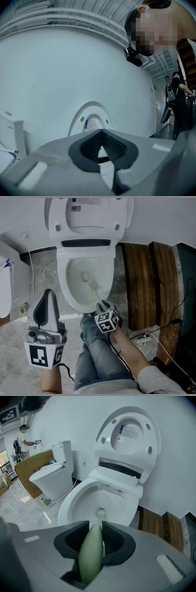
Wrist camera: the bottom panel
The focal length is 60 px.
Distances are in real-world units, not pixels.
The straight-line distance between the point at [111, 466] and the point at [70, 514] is 387 millimeters.
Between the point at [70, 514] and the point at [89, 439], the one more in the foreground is the point at [70, 514].
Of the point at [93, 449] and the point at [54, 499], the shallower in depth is the point at [93, 449].
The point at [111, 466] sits 364 millimeters from the camera.
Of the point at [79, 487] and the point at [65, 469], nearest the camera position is the point at [79, 487].
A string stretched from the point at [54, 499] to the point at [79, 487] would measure 623 millimeters.
